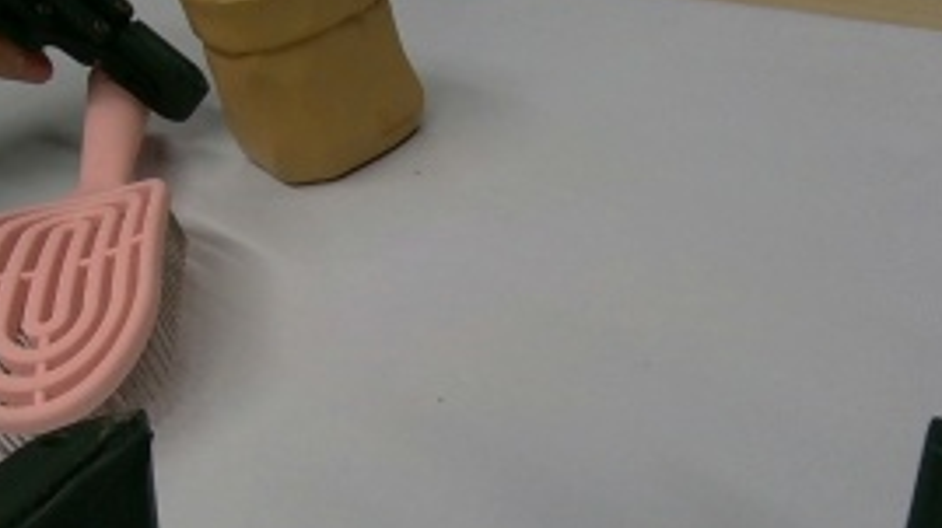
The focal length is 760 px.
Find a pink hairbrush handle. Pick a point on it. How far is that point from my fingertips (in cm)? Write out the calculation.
Where the fingertips would meet: pixel (510, 421), depth: about 11.2 cm
Pink hairbrush handle: pixel (113, 110), depth: about 32.3 cm
Forward = object depth - fingertip depth = 32.3 - 11.2 = 21.1 cm
Right of the fingertips: about -15.2 cm
Down from the fingertips: about -12.1 cm
Straight-line distance = sqrt(forward^2 + right^2 + down^2) = sqrt(21.1^2 + (-15.2)^2 + (-12.1)^2) = 28.7 cm
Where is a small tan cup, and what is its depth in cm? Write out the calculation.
Location: (309, 68)
Edges: (218, 89), (393, 29)
Apparent size = sqrt((393 - 218)^2 + (89 - 29)^2) = 185 px
Physical size: about 7.2 cm
Depth = focal length * physical size / apparent size = 760 * 7.2 / 185 = 29.6 cm
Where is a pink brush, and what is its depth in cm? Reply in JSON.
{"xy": [50, 302], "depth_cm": 23.2}
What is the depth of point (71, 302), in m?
0.226
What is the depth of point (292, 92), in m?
0.287
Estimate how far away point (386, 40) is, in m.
0.300
